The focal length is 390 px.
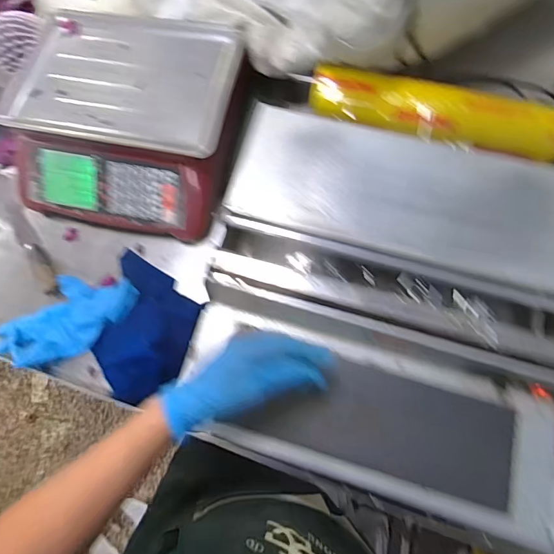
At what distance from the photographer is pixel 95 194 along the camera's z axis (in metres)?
0.599

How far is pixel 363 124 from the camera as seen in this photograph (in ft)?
1.798

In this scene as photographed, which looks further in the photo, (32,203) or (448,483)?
(32,203)

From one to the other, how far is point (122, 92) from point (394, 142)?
0.423 meters

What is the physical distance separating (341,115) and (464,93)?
184 mm

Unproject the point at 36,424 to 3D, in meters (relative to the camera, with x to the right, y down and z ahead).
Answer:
(-0.805, 0.482, 1.375)

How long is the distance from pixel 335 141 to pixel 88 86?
0.393 metres

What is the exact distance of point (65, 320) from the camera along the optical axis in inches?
23.83

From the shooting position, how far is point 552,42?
2.698ft

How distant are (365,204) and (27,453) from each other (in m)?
1.415

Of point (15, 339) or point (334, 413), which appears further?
point (15, 339)

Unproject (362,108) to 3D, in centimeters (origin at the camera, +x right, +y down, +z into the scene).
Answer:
(12.9, -25.5, 56.3)

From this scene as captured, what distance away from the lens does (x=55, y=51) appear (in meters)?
0.579

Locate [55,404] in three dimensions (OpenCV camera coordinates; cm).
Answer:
(-75.5, 42.2, 138.8)

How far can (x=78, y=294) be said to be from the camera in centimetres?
61.6

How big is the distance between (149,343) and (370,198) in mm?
370

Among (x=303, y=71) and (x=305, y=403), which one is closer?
(x=305, y=403)

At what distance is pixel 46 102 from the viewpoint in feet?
1.869

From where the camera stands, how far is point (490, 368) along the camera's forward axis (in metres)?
0.514

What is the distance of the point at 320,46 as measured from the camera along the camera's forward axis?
556mm

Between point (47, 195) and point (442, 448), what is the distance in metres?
0.670
